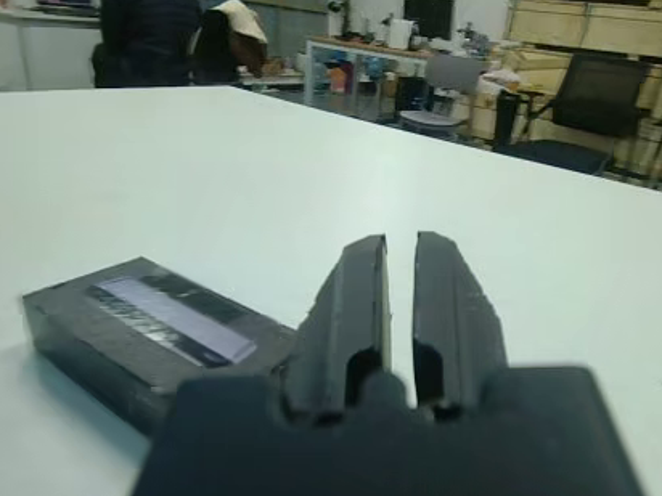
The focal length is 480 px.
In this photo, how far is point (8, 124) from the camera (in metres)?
0.570

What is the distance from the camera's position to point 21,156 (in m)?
0.477

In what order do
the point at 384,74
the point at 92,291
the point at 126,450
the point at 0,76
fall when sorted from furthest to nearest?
the point at 384,74 > the point at 0,76 > the point at 92,291 > the point at 126,450

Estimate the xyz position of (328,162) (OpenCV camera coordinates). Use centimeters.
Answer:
(-0.2, -9.4, 53.7)

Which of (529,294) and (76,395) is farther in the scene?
(529,294)

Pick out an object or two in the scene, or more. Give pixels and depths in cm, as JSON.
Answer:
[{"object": "person", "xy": [145, 0], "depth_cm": 222.6}]

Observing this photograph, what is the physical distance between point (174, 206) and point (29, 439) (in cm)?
23.3

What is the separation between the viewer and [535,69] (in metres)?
2.969

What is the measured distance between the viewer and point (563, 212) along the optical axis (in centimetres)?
44.6

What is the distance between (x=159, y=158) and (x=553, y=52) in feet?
10.021

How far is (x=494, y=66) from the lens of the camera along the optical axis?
10.412ft

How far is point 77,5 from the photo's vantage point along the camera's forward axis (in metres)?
3.042

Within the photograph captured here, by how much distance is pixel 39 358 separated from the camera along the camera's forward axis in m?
0.222

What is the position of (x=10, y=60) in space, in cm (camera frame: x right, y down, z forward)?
(-199.2, -117.6, 330.9)

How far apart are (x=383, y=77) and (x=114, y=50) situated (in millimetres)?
2430

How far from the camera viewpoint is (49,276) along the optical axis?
0.285 meters

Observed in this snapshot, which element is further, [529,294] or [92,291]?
[529,294]

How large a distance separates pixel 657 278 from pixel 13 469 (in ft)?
1.258
